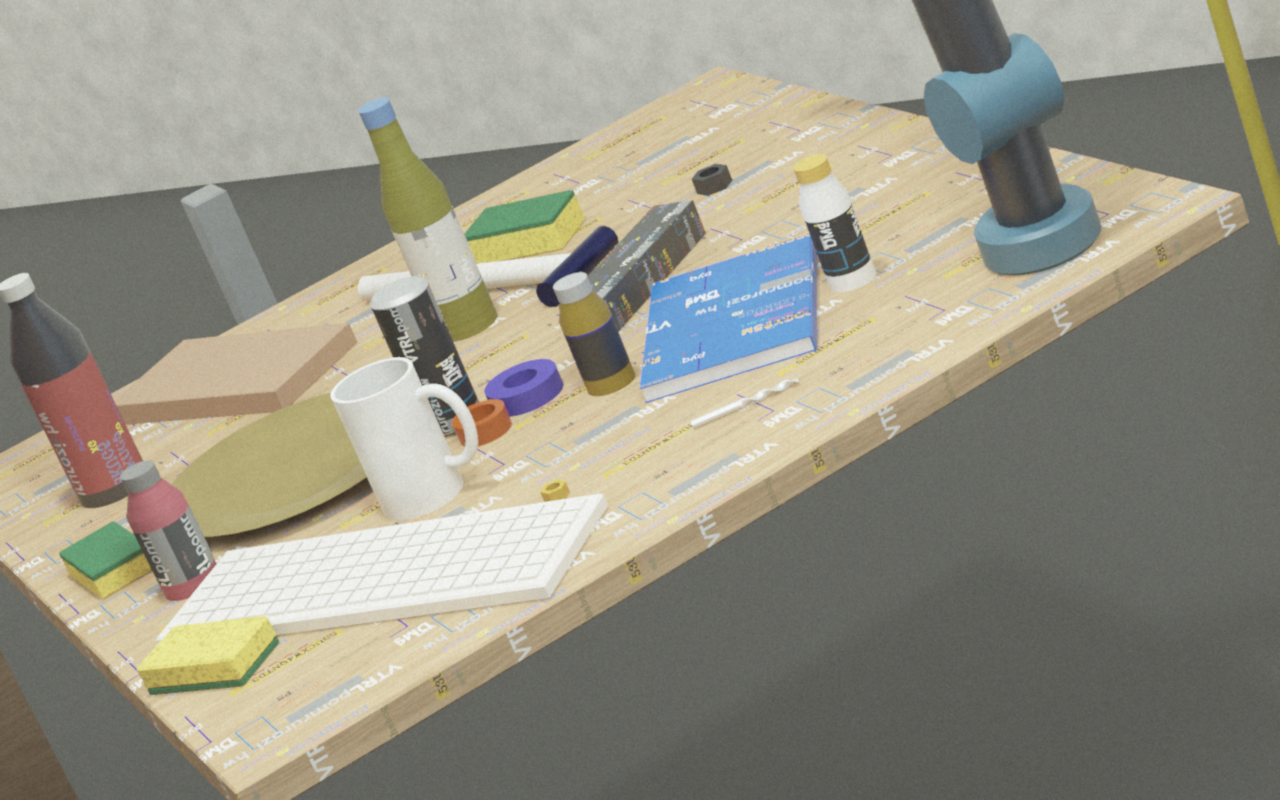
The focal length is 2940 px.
What's the camera depth reading for the nut located at [711, 179] in metres? No need to be exact. Format: JSON
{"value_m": 2.8}
I need the depth offset of the point at [540, 102] relative to the bottle located at [427, 226], please. Answer in metres. No need to be exact. Format: JSON
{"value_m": 3.1}
The point at [1003, 190] is less than 5 m from camera, true? Format: JSON
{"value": true}
Say how far the nut located at [711, 179] is from the bottle located at [427, 226]. Answer in metres. No need to be exact. Format: JSON
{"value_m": 0.3}
Is the point at [721, 86] set back farther from the camera than the sponge located at [208, 655]? Format: JSON
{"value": true}
Need depth of the point at [210, 456] from the camera. Answer in metres. No need to be exact. Format: JSON
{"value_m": 2.6}
